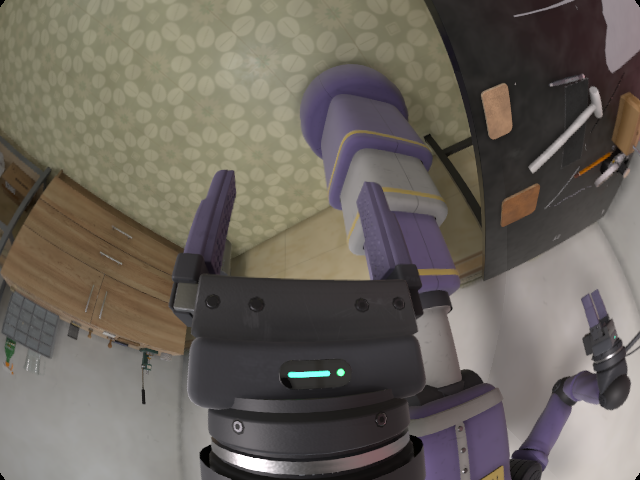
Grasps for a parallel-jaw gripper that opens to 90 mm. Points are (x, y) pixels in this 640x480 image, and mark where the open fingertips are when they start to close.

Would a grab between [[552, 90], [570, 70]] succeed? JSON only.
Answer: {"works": false, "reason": "slips"}

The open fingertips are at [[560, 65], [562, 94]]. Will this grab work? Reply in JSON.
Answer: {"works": true}

